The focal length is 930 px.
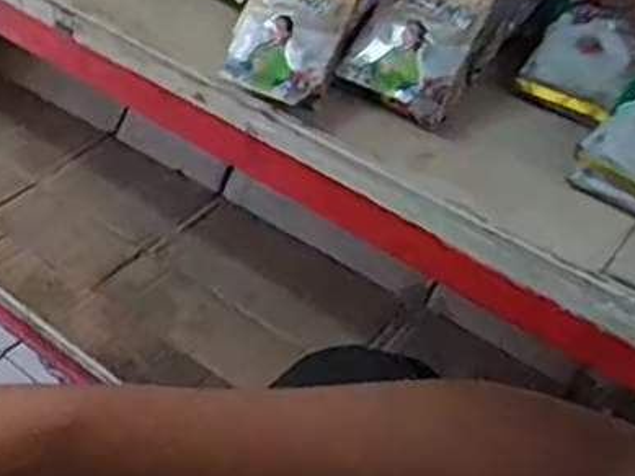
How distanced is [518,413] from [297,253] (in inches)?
33.75

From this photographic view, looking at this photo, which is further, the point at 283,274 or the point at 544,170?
the point at 283,274

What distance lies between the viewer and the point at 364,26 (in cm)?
69.9

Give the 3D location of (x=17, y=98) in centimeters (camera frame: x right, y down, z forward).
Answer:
(-47.1, -21.9, 140.6)

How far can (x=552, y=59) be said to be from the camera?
74.8 centimetres

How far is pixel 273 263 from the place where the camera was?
121.2 centimetres

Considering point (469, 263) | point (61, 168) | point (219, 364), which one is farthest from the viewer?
point (61, 168)

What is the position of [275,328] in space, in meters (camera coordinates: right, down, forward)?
(-0.053, 0.111, 1.147)

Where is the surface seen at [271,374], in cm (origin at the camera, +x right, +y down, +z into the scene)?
(-5.5, 16.1, 110.3)

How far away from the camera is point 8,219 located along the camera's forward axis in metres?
1.19

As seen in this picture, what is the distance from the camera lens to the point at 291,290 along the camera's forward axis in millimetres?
1191

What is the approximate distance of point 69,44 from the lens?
0.79 metres

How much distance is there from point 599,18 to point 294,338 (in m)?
0.56

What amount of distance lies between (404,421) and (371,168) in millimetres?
331

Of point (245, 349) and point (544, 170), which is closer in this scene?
point (544, 170)

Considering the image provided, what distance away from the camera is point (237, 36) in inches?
27.68

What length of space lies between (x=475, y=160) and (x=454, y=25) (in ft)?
0.33

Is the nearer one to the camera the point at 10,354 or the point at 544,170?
the point at 544,170

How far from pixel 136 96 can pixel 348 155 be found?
0.698ft

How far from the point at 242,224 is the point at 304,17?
594mm

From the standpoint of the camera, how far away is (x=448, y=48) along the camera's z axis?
698 millimetres

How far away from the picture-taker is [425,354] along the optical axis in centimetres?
115.5

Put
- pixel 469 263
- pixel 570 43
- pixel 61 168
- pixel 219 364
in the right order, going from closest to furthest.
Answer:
pixel 469 263 < pixel 570 43 < pixel 219 364 < pixel 61 168
